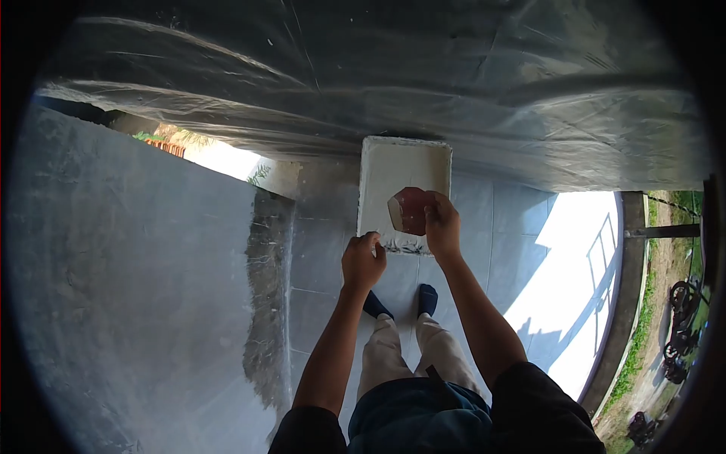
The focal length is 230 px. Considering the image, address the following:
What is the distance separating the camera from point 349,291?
1.351 ft

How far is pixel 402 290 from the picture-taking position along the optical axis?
1.150 m

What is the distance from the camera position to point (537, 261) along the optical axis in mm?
1029

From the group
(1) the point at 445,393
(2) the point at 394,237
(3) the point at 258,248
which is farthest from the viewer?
(3) the point at 258,248

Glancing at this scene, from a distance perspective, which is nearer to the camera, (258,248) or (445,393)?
(445,393)

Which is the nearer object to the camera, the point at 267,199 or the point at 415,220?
the point at 415,220

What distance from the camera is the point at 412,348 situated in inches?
44.65

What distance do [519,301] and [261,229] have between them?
1.372 metres

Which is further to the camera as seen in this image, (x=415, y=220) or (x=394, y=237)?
(x=394, y=237)

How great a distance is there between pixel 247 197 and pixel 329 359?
0.707 meters

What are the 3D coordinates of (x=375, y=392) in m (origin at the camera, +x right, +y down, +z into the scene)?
(0.032, 0.410, 0.495)

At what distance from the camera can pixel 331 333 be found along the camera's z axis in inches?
14.29

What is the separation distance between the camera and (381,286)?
1.178 meters

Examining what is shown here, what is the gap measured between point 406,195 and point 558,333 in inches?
58.81

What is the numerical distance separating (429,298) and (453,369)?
60.8 centimetres

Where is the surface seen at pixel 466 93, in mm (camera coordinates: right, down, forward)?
(188, -252, 333)

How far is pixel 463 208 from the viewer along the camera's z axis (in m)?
1.140

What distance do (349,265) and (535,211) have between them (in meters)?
1.172

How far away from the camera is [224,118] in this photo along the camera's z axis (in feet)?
1.747

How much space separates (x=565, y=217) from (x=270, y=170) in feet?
7.119

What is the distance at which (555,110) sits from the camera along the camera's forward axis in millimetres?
279

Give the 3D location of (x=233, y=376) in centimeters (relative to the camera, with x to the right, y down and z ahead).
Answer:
(-51.5, 57.3, 68.6)

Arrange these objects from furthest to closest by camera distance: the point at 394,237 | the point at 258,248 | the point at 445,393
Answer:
1. the point at 258,248
2. the point at 394,237
3. the point at 445,393
